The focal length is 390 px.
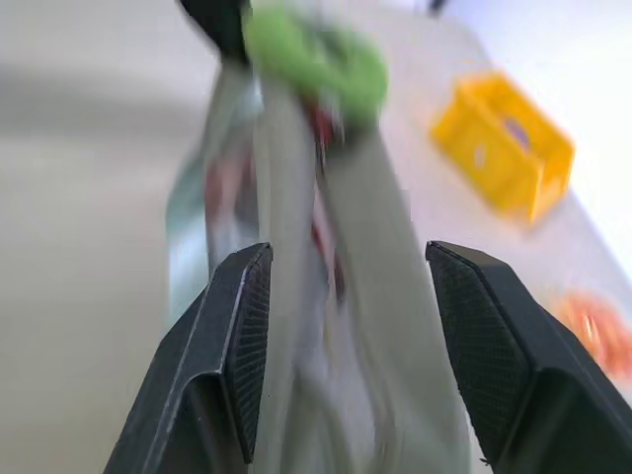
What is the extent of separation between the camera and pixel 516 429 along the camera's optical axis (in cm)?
6.3

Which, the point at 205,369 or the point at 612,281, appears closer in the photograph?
the point at 205,369

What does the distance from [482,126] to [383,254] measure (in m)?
0.349

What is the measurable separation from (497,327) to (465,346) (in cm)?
1.4

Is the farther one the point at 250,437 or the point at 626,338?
the point at 626,338

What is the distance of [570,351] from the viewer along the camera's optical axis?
0.060 meters

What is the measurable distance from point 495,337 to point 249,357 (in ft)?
0.143

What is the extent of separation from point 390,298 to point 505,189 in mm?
367

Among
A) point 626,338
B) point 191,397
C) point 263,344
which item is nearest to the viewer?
point 191,397

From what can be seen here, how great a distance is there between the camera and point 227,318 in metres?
0.067

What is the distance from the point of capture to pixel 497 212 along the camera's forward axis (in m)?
0.481

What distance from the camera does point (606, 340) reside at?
0.381 m

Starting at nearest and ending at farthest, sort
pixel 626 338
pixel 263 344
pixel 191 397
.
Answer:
1. pixel 191 397
2. pixel 263 344
3. pixel 626 338

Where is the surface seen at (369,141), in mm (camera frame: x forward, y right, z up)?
(194, 29, 47)

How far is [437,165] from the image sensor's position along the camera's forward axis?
19.35 inches

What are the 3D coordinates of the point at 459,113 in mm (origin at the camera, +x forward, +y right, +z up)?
(466, 179, 149)

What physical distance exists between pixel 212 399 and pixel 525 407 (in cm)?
4.9

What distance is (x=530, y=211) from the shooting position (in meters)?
0.480

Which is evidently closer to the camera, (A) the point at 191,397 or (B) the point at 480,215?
(A) the point at 191,397

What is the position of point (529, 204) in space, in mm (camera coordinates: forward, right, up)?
(467, 265, 39)

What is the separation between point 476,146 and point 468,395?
0.442 metres

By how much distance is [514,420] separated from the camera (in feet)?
0.206

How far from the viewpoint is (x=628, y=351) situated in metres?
0.394
